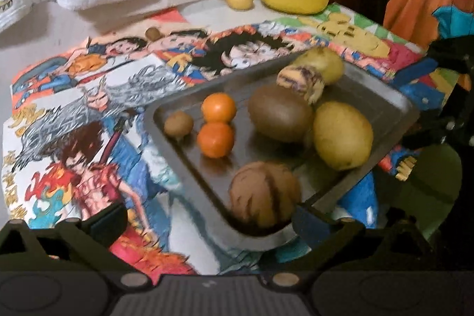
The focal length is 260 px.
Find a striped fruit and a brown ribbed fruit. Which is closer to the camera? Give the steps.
Striped fruit: pixel (299, 78), depth ≈ 25.2 cm
Brown ribbed fruit: pixel (262, 194), depth ≈ 16.1 cm
Depths: 16.1 < 25.2
Closer: brown ribbed fruit
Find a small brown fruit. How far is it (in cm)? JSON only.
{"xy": [153, 32], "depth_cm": 43.1}
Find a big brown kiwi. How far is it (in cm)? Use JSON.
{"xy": [279, 113], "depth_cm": 22.1}
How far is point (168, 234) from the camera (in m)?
0.189
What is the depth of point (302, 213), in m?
0.126
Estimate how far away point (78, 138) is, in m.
0.252
